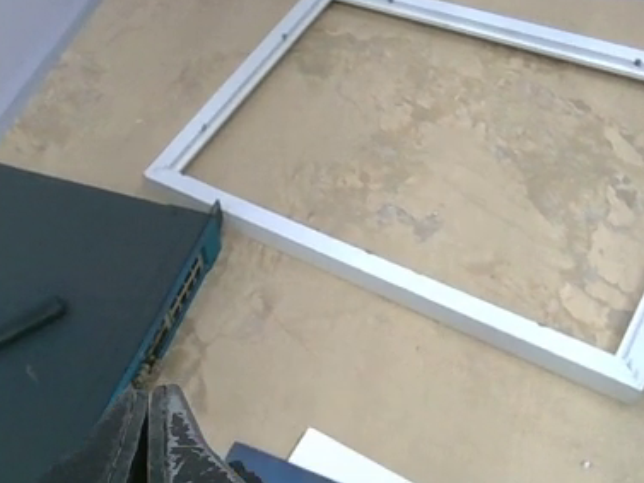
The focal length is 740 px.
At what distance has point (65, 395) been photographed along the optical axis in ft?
1.708

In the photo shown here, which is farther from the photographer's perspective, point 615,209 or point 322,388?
point 615,209

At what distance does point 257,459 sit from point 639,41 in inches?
22.38

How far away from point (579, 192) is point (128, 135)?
429 mm

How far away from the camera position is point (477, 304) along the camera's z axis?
1.932 feet

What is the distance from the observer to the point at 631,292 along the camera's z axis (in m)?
0.618

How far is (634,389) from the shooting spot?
1.781ft

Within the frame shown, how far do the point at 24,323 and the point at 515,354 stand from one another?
1.245 ft

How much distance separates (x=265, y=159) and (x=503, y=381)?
30.1cm

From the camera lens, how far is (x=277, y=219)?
0.647 m

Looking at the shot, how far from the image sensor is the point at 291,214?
67.7cm

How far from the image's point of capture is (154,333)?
0.561 meters

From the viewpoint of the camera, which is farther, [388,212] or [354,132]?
[354,132]

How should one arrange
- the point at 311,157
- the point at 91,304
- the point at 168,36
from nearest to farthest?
the point at 91,304 → the point at 311,157 → the point at 168,36

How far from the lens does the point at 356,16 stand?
84.6cm

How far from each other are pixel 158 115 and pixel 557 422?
47.9cm

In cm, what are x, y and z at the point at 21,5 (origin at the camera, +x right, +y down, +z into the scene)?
(-33.5, -26.4, 78.5)

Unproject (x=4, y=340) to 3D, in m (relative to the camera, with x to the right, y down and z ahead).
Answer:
(-0.250, 0.077, 0.542)

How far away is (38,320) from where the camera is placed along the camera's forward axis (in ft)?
1.816

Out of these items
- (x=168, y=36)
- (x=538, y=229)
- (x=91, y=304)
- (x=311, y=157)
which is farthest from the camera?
(x=168, y=36)

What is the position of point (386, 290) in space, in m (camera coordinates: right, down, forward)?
(0.049, 0.041, 0.614)

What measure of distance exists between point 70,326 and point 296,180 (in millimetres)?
258

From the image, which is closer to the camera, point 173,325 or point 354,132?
point 173,325
